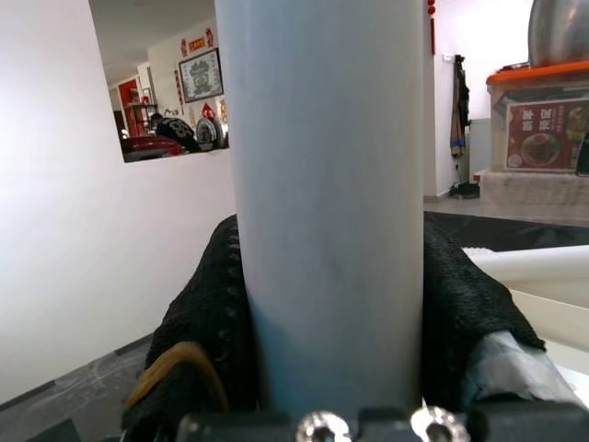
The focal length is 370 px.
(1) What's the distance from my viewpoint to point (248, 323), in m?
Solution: ~0.065 m
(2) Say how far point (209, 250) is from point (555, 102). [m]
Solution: ~0.986 m
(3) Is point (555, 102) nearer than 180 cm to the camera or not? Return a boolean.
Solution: True
